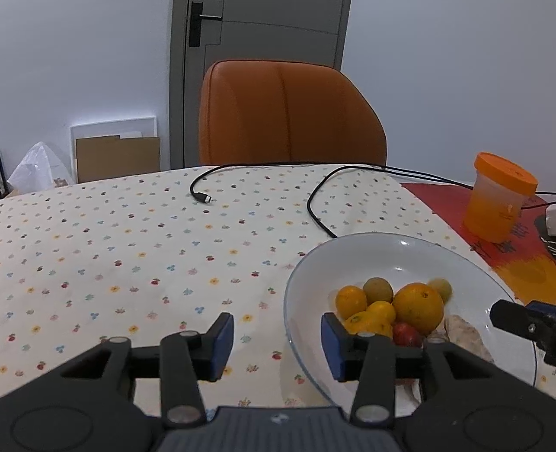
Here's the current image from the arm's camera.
Operator: The shared plate at [391, 254] — depth?
Robot: 28.3 centimeters
Operator: The table at [66, 258] — depth?
Robot: 27.2 centimeters
Operator: Point [231, 379] — depth?
Robot: 19.3 centimeters
Operator: Point [109, 0] — depth?
Robot: 107.2 centimeters
Operator: Point [167, 208] — depth?
Robot: 36.7 centimeters
Operator: Point [430, 100] — depth?
Robot: 102.8 centimeters
